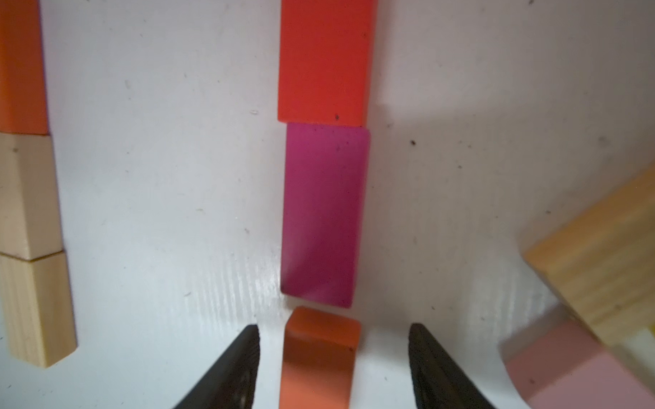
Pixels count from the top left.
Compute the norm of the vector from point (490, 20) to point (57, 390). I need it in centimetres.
Just about 28.9 centimetres.
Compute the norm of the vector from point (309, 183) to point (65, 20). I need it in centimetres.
Just about 13.7 centimetres.
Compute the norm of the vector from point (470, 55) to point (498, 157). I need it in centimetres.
Just about 3.4 centimetres.
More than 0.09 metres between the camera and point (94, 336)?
yes
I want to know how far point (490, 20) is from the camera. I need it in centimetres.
The camera is 8.0 centimetres from point (490, 20).
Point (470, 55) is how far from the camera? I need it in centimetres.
About 8.2 centimetres.
